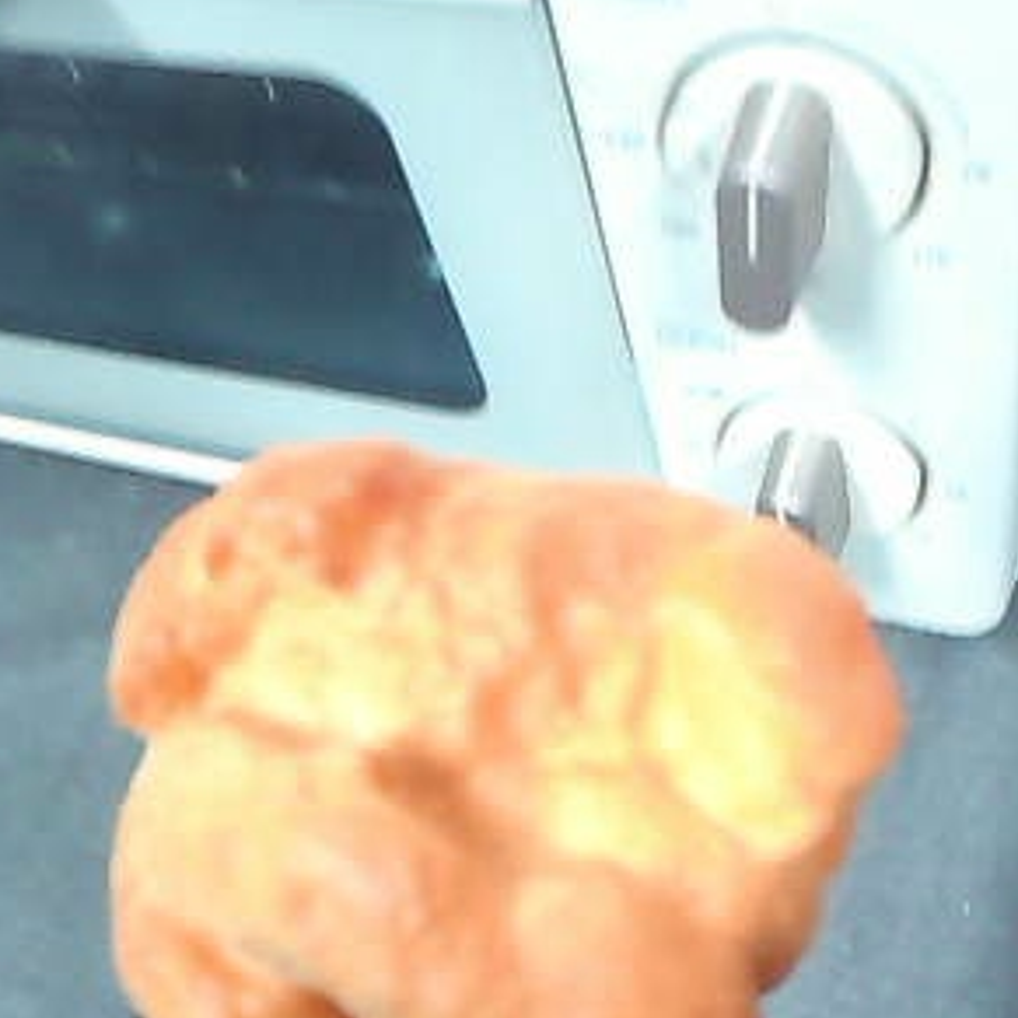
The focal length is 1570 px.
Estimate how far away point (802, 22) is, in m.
0.197
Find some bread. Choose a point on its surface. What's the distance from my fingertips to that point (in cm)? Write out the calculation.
Where the fingertips would meet: at (449, 1010), depth: about 12.3 cm
Bread: at (515, 750), depth: about 9.5 cm
Ahead = object depth - fingertip depth = 9.5 - 12.3 = -2.8 cm
Right of the fingertips: about 0.4 cm
Down from the fingertips: about -2.3 cm
Straight-line distance = sqrt(ahead^2 + right^2 + down^2) = sqrt((-2.8)^2 + 0.4^2 + (-2.3)^2) = 3.6 cm
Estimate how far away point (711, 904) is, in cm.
9.2
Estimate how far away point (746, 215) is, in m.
0.205
